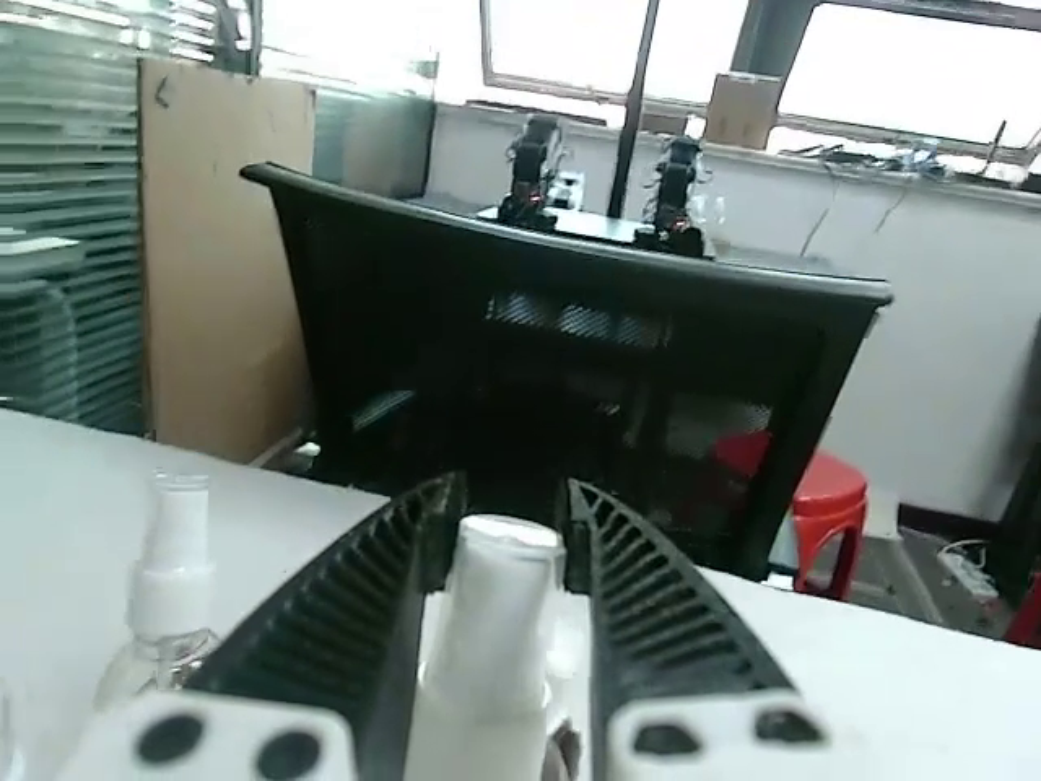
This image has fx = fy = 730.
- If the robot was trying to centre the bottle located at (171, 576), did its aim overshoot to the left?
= no
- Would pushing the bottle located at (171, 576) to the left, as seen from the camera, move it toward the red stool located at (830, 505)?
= no
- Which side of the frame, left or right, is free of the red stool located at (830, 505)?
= left
